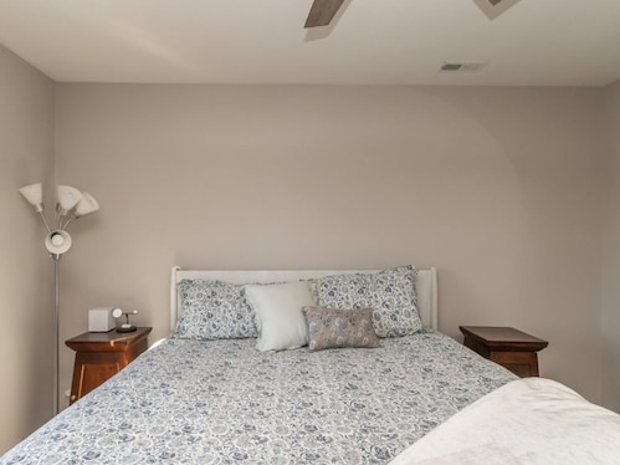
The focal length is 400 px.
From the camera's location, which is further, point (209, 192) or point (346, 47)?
point (209, 192)

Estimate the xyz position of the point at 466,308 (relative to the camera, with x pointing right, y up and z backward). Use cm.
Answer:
(117, -58, -299)

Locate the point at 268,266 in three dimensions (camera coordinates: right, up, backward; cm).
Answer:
(-31, -26, -293)

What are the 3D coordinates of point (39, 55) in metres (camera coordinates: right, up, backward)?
(-1.70, 1.10, -2.50)

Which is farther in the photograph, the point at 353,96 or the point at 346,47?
the point at 353,96

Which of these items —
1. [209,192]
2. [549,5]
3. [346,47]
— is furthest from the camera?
[209,192]

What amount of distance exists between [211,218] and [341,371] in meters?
1.61

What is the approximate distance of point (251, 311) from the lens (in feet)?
8.10

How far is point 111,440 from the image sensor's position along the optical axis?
1.07m

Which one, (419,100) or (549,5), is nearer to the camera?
(549,5)

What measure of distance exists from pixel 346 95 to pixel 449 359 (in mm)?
2002

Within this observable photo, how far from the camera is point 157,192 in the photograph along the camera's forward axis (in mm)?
2920

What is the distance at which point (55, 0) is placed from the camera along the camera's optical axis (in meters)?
1.93

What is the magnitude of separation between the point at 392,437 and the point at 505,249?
2.30m

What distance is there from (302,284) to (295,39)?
144cm

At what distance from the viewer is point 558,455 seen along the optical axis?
90cm

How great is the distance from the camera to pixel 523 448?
920mm

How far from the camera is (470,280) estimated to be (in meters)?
3.00

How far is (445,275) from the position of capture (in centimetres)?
300

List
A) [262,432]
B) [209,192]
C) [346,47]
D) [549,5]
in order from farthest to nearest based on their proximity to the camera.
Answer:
[209,192] > [346,47] > [549,5] > [262,432]

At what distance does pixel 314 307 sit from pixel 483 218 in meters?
1.56

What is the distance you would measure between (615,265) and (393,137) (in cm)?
185

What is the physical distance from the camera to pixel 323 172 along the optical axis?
2.99 m
